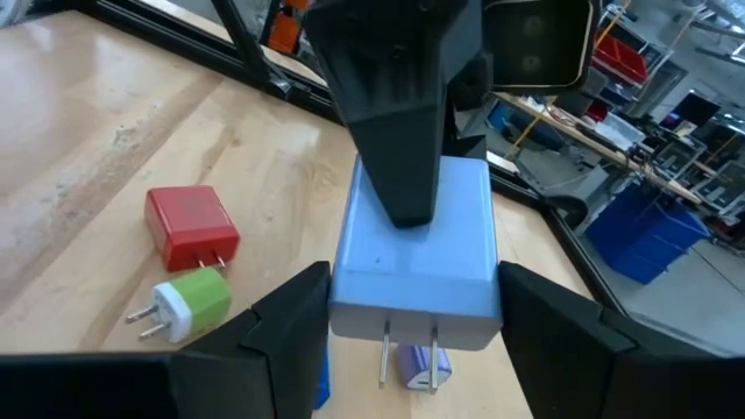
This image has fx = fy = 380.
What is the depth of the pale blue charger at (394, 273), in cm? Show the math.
Actual span ≈ 4.3 cm
Edge pixels: (333, 274), (496, 272)
Span in pixels = sqrt((496 - 333)^2 + (274 - 272)^2) = 163 px
Distance = focal length * actual span / span in pixels = 380 * 4.3 / 163 = 10.0 cm
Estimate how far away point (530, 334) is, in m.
0.08
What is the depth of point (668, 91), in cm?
497.3
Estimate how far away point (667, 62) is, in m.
4.89
